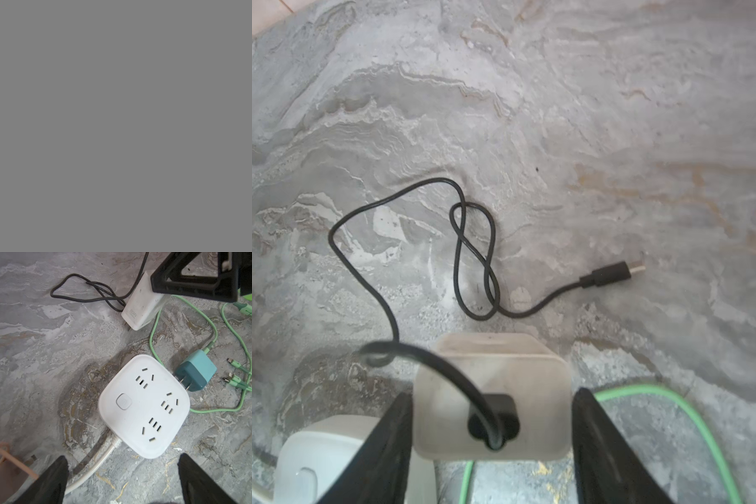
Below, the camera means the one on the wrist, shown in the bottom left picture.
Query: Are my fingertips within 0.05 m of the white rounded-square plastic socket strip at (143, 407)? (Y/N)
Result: N
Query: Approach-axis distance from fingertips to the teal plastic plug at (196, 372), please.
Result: 12 cm
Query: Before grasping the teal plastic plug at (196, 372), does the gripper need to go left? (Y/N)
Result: N
